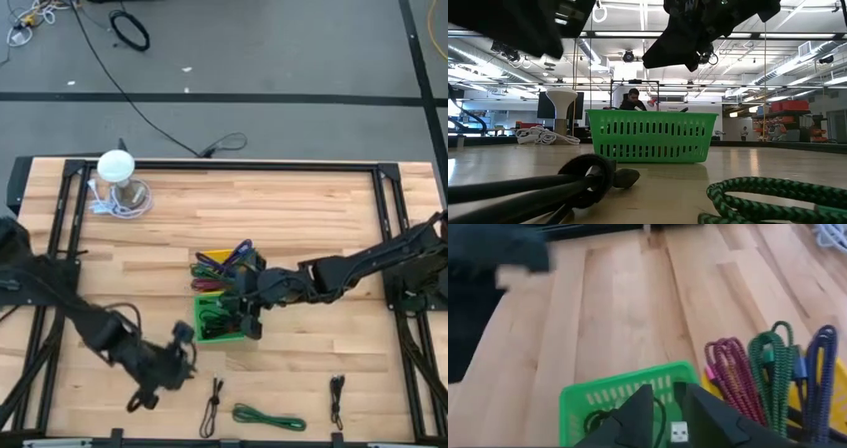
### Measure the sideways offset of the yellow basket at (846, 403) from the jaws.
14.2 cm right

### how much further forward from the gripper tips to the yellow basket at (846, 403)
about 7.2 cm

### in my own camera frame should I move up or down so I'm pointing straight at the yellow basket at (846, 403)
down

